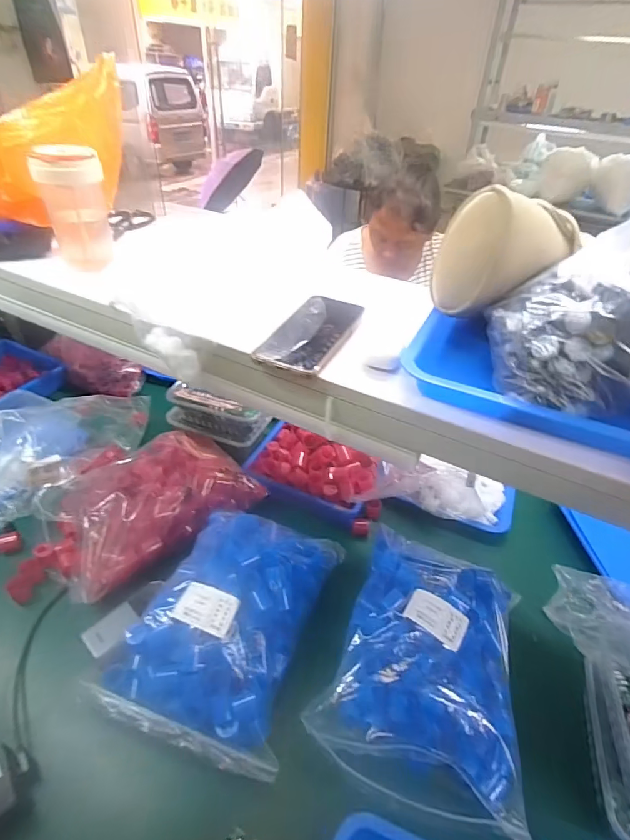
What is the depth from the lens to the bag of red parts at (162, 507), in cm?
79.2
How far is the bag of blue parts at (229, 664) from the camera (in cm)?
62.5
